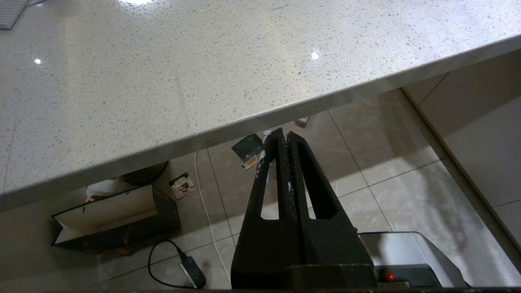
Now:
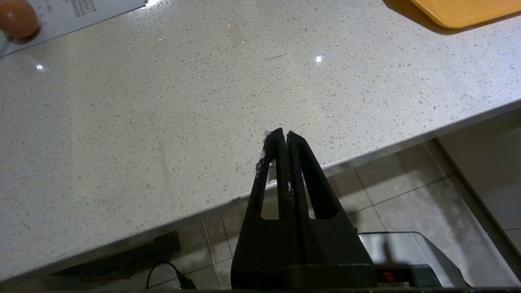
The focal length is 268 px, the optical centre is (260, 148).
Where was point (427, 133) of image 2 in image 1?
[414, 69]
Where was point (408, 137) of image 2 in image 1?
[396, 71]
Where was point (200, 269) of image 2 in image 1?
[201, 247]
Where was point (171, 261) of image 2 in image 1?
[173, 239]
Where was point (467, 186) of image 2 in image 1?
[458, 168]
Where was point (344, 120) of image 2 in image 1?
[339, 57]
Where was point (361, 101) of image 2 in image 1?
[354, 43]
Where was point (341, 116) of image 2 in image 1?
[337, 54]
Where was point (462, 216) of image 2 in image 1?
[454, 198]
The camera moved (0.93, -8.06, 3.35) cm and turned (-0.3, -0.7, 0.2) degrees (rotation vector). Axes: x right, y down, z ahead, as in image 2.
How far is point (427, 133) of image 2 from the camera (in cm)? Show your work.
In image 1: (414, 69)
Lens distortion: small
With the camera's turn undone = (414, 69) rotated by (0.3, 0.7, -0.2) degrees = (418, 66)
Parallax in y = 66 - 133 = -67 px
Pixels from centre = 66 - 148 = -82 px
Depth = (focal length * move down - pixels from centre * move ahead) / parallax = (268 * (-8.06) - (-82) * 3.35) / (-67) = (-2160.08 - (-274.7)) / (-67) = -1885.38 / (-67) = 28.1 cm
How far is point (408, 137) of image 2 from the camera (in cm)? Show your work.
In image 1: (396, 71)
Lens distortion: small
With the camera's turn undone = (396, 71) rotated by (0.3, 0.7, -0.2) degrees = (400, 69)
Parallax in y = 69 - 137 = -68 px
Pixels from centre = 69 - 148 = -79 px
Depth = (focal length * move down - pixels from centre * move ahead) / parallax = (268 * (-8.06) - (-79) * 3.35) / (-68) = (-2160.08 - (-264.65)) / (-68) = -1895.43 / (-68) = 27.9 cm
